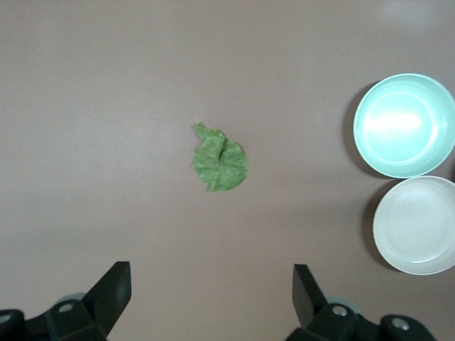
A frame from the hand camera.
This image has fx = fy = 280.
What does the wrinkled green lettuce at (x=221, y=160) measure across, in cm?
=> 10.7 cm.
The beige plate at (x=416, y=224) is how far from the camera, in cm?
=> 55.3 cm.
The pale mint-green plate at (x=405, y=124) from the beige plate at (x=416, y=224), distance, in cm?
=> 20.2 cm.
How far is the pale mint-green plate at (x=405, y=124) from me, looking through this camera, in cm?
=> 53.9 cm.
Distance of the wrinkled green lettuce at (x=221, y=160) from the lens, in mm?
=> 549 mm.
